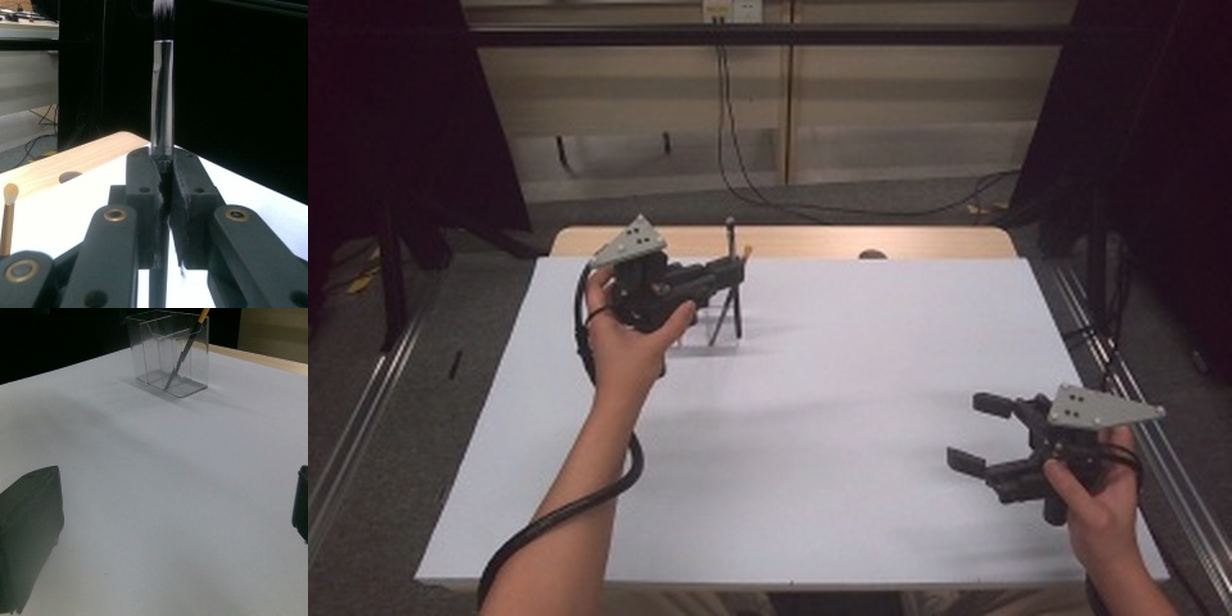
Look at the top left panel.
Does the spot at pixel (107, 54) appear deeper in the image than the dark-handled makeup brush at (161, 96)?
yes

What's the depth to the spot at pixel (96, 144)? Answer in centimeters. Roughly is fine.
The camera is 61 centimeters from the spot at pixel (96, 144).

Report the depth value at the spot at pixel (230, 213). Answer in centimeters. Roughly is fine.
Roughly 7 centimeters from the viewpoint.

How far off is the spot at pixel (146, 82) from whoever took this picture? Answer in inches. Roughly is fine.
Close to 56 inches.

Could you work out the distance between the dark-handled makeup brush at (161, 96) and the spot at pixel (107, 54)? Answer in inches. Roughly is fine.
Just about 56 inches.

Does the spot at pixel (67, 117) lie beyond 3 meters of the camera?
no

